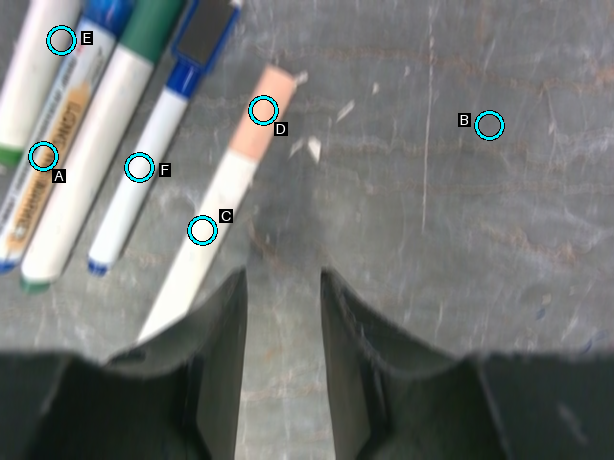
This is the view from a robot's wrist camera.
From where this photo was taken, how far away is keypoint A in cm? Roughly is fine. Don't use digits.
Thirteen centimetres

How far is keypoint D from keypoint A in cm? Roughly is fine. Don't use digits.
Seven centimetres

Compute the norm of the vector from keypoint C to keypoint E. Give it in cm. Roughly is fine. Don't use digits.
Seven centimetres

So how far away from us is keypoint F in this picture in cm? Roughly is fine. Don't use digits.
Fourteen centimetres

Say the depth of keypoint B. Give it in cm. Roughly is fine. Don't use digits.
Sixteen centimetres

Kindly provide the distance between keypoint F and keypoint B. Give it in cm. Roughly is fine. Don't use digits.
Thirteen centimetres

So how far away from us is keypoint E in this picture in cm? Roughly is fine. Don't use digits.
Thirteen centimetres

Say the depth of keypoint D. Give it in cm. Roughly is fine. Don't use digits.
Fourteen centimetres

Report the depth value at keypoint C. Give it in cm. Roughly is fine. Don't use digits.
Fifteen centimetres

